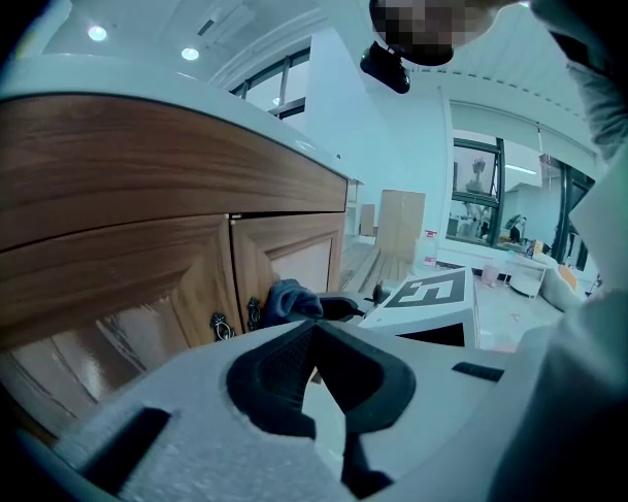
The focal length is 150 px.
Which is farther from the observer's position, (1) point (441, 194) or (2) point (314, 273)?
(1) point (441, 194)

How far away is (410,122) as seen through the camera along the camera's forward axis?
159.9 cm

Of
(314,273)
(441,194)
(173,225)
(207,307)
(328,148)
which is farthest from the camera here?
(328,148)

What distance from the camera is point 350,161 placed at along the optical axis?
2160 mm

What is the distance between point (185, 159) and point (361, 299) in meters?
0.205

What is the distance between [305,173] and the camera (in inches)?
7.43

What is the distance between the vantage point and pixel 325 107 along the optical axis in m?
2.096

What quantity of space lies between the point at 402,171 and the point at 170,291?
2508mm

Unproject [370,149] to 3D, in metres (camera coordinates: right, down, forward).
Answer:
(0.851, -1.501, 1.980)

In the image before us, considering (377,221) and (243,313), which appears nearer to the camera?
(243,313)

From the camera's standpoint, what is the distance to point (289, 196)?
0.563 ft

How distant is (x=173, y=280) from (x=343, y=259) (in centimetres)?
144.3

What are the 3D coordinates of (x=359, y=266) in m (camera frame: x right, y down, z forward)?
(0.399, 0.138, 1.335)

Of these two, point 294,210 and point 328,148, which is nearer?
point 294,210

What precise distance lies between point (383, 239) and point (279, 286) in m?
2.276

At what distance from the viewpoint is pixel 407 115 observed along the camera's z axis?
1586mm

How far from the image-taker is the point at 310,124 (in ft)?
7.528

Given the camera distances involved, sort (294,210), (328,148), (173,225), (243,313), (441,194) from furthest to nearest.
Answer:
(328,148) → (441,194) → (294,210) → (243,313) → (173,225)

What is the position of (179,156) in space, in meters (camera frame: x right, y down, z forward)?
(-0.084, -0.058, 0.068)

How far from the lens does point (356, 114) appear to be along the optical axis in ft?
6.282

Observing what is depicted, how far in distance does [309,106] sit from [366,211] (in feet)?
7.388

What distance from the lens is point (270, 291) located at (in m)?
0.175

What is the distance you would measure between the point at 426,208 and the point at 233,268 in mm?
2431
